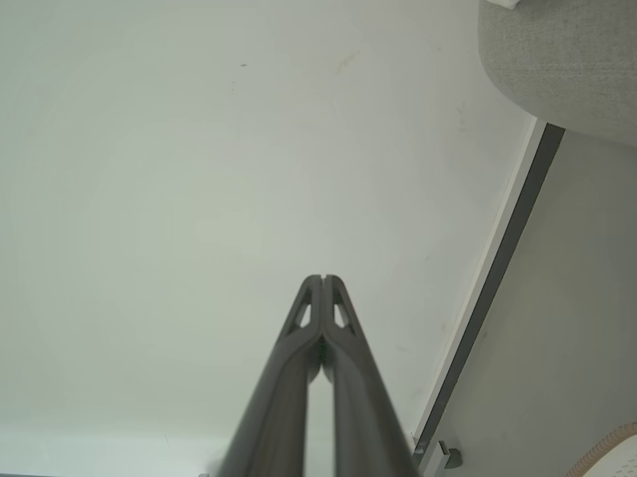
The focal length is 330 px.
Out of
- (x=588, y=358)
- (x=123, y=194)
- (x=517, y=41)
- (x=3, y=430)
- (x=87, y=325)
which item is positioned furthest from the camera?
(x=3, y=430)

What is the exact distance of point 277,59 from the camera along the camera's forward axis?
54.1 cm

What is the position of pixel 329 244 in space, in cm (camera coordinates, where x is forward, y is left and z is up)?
(69.1, -2.2, -1.2)

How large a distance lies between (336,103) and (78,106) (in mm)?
430

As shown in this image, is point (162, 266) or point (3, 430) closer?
point (162, 266)

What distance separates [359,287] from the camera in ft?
2.437

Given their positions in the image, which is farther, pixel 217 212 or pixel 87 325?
pixel 87 325

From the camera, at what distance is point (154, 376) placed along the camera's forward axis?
2.739 feet

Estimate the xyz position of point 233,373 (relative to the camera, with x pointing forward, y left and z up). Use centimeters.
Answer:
(84.9, 22.9, -36.4)

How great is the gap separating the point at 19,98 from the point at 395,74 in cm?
62.3

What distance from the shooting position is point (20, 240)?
64.8cm

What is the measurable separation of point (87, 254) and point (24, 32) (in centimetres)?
38.8

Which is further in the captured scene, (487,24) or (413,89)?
(413,89)

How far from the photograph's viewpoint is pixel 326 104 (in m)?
0.573

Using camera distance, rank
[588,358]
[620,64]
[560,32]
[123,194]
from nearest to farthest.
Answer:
[620,64]
[560,32]
[588,358]
[123,194]

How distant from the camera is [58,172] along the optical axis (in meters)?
0.598

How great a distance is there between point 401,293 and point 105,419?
3.012 ft

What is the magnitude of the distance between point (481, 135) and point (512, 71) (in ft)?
1.145

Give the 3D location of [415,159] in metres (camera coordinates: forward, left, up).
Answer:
(0.622, -0.183, 0.149)

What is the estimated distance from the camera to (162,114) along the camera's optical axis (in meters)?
0.568

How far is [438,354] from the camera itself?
85.3 cm

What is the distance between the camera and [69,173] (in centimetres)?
60.0

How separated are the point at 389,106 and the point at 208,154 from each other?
333 millimetres
